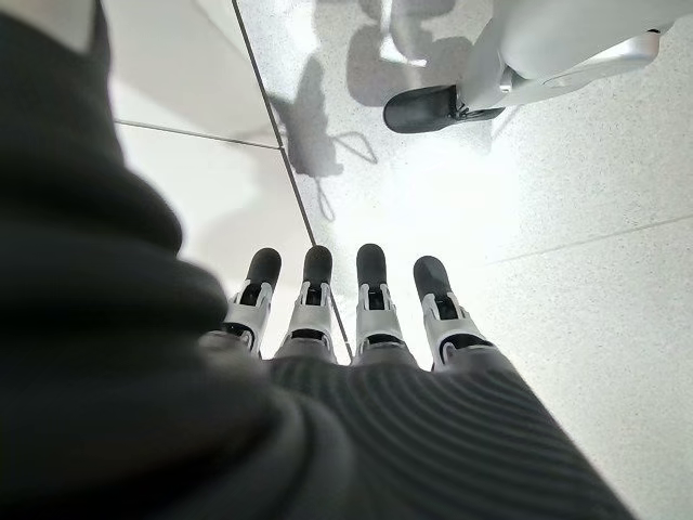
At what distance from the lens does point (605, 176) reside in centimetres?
48.2

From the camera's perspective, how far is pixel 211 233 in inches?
12.47

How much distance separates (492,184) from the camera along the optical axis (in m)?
0.518

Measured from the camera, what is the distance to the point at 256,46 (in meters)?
0.531

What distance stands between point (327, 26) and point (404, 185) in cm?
27.9

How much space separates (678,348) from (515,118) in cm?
46.5

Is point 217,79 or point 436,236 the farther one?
point 436,236

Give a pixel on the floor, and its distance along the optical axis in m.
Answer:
(562, 196), 0.501 m

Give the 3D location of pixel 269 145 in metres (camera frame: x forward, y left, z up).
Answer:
(0.459, 0.069, 0.166)

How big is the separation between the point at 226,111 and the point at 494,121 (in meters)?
0.401

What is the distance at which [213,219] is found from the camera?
325 mm

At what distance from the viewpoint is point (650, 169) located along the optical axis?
465mm

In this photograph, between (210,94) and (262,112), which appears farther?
(262,112)

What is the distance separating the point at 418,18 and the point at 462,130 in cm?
17.9

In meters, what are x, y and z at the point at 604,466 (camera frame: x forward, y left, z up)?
(0.579, -0.535, -0.381)

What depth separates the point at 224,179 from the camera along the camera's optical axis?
0.354 meters

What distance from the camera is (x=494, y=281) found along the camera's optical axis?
1.804 ft
